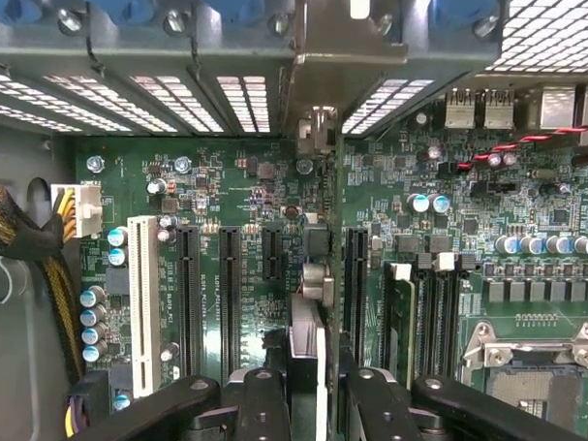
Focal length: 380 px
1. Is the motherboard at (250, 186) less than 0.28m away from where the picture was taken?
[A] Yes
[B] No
[A] Yes
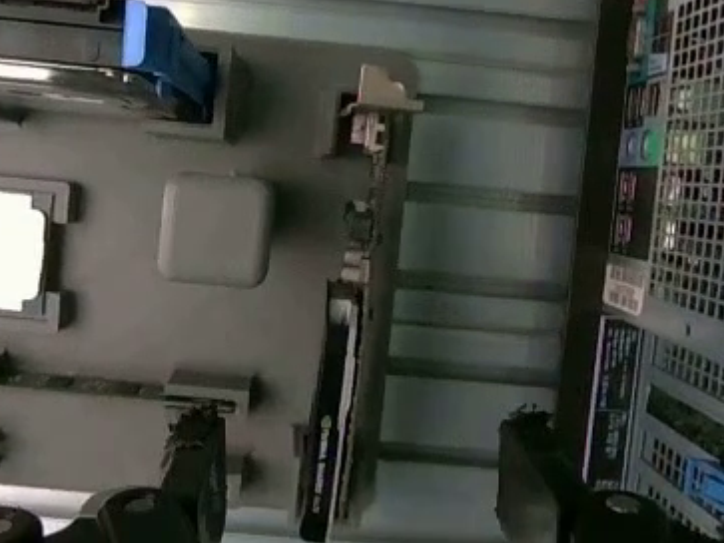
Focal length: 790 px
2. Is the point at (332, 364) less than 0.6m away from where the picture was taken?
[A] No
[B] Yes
[B] Yes
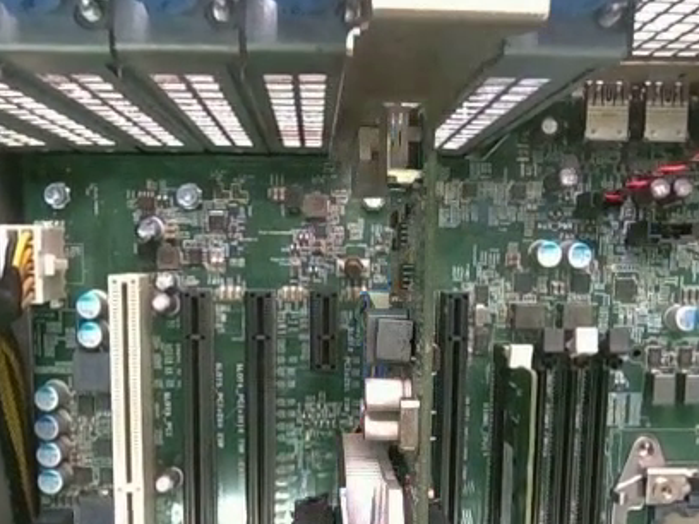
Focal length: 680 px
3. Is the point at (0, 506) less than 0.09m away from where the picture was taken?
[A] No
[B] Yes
[A] No
